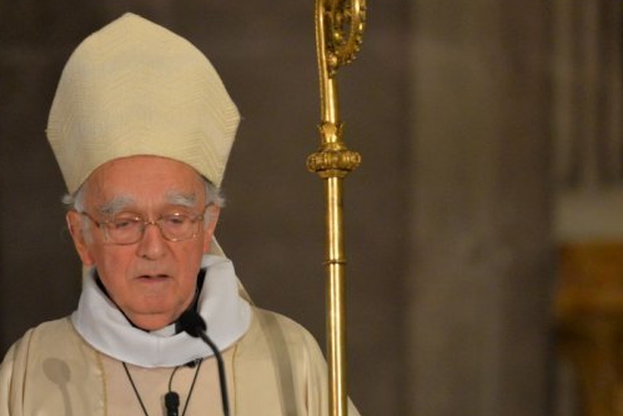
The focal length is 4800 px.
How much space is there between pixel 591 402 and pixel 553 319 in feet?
1.01

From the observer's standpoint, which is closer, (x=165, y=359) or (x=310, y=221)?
(x=165, y=359)

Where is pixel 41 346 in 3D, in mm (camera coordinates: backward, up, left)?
(-10070, -291, 566)

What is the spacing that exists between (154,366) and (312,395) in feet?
1.11

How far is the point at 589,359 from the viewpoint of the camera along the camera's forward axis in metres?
15.4

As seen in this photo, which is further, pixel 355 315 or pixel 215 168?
pixel 355 315

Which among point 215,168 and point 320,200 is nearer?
point 215,168

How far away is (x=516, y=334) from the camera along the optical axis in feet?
50.1

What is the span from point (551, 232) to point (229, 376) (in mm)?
5725

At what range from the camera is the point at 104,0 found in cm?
1489

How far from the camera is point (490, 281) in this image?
15116 mm

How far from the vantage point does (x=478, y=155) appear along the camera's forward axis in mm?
15189

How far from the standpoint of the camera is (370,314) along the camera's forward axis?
14517 millimetres

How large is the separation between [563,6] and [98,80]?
19.4ft

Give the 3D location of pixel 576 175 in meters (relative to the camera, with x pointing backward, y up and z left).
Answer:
(-15.88, 0.11, -0.88)

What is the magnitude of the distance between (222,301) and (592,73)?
20.5ft

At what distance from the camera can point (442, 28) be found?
14.9 meters

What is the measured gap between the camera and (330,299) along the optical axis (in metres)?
9.45

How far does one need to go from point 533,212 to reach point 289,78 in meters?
1.26

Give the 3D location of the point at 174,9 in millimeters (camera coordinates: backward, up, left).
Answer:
(-14751, 610, 422)

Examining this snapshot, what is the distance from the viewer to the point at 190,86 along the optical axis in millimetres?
10156
